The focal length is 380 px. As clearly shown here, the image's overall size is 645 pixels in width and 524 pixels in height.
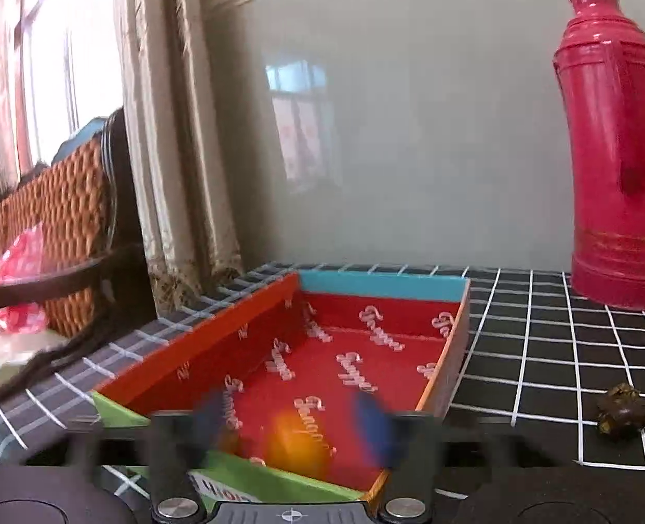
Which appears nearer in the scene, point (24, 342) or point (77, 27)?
point (24, 342)

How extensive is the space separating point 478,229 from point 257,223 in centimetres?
39.6

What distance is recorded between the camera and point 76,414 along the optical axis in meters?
0.249

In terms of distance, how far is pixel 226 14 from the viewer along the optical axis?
64.3 centimetres

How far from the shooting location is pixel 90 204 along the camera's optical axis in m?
0.734

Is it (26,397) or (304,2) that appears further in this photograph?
(304,2)

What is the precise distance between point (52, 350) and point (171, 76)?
0.562 m

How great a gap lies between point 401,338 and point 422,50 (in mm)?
424

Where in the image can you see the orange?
(298,450)

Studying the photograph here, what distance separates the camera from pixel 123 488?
171 mm

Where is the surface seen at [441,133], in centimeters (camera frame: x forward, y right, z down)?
(51.9, 17.2, -18.6)

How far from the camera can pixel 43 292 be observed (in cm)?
53.5

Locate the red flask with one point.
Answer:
(620, 151)

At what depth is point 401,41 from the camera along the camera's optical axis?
51.0 cm

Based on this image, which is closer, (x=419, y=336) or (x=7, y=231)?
(x=419, y=336)

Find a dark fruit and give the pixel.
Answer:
(621,408)

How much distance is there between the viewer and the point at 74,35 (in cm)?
105.4

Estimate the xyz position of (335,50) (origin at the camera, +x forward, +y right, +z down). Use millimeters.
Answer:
(564, 26, -345)

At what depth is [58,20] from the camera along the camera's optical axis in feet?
3.612

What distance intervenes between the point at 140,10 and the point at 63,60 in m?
0.947
